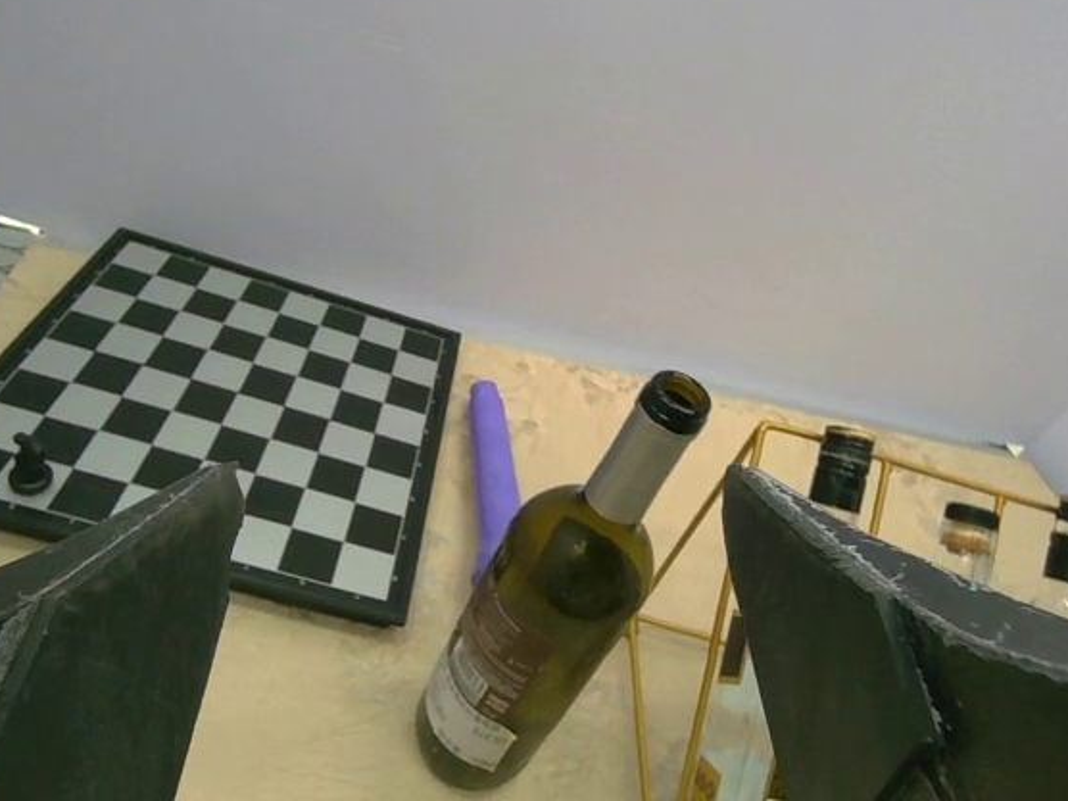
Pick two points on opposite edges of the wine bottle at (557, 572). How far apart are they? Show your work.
Actual size ~ 7.0 cm
Opposite edges: (503, 536), (629, 620)
Size in the image = sqrt((629 - 503)**2 + (620 - 536)**2) = 151 px
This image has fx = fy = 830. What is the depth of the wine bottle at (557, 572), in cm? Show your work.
Distance = focal length * actual size / size in the image = 830 * 7.0 / 151 = 38.5 cm
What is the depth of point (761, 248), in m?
0.806
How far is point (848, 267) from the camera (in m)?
0.830
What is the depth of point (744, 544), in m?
0.134
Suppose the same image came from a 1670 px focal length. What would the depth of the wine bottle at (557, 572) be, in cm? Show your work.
Distance = focal length * actual size / size in the image = 1670 * 7.0 / 151 = 77.4 cm
